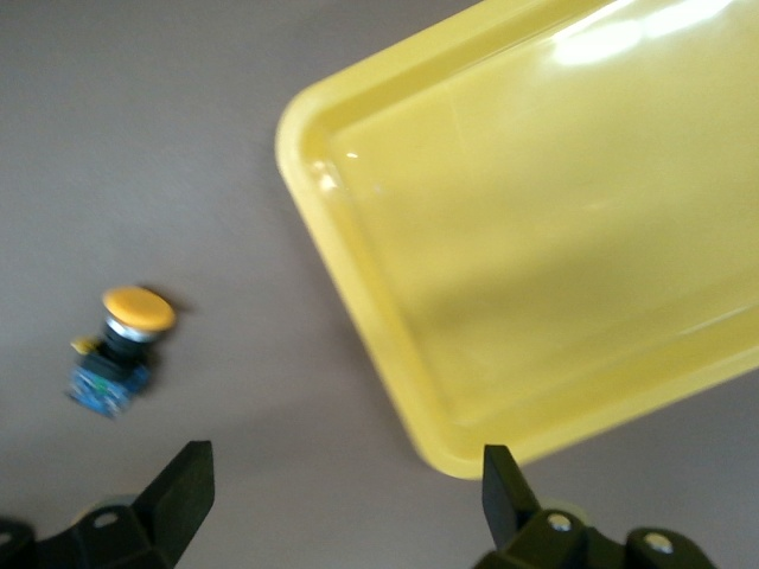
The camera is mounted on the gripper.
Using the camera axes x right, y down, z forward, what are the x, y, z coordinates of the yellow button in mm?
[-154, 13, 284]
